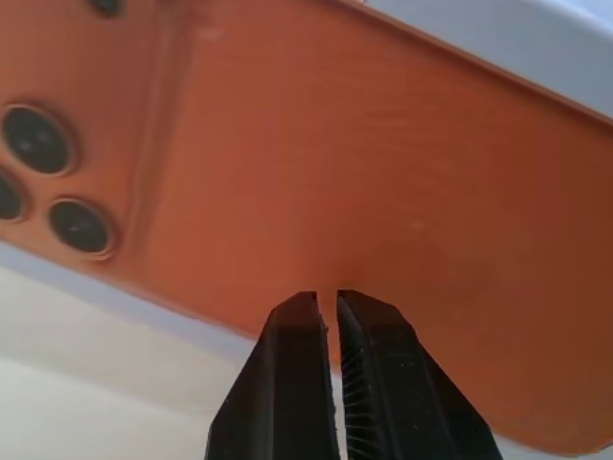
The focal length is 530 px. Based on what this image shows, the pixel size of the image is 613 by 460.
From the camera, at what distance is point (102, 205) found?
10.9 centimetres

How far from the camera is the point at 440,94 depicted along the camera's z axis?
8.3 cm

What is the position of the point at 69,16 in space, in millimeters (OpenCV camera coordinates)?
(-40, -36, 88)

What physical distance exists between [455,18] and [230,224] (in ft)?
0.173

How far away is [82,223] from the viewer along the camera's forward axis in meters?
0.112

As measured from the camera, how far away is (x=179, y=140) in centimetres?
9.7

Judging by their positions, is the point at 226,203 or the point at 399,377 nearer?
the point at 399,377

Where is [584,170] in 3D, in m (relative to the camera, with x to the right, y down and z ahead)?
(0.044, -0.009, 0.087)

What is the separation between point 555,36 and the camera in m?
0.078

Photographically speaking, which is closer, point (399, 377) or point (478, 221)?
point (399, 377)

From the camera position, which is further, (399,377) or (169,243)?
(169,243)

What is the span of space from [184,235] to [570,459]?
103 millimetres

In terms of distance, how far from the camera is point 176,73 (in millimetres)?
90

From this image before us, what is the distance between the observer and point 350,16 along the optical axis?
8.0cm

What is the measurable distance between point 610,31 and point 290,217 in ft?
0.185

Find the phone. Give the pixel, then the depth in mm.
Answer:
[386, 168], 90 mm

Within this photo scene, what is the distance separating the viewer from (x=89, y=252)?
0.382 feet

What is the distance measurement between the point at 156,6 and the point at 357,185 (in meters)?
0.044
